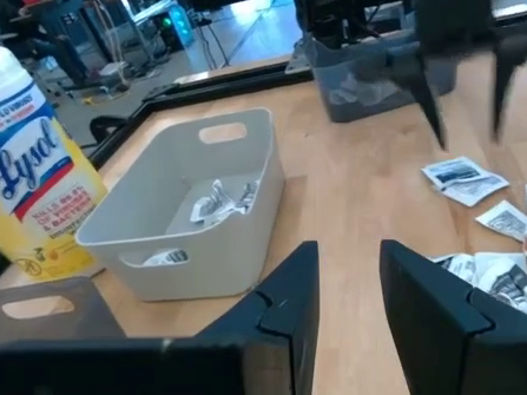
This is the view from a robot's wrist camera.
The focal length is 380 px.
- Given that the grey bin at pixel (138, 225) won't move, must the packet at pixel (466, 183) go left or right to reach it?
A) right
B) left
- B)
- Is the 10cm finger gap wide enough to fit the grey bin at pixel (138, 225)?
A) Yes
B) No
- B)
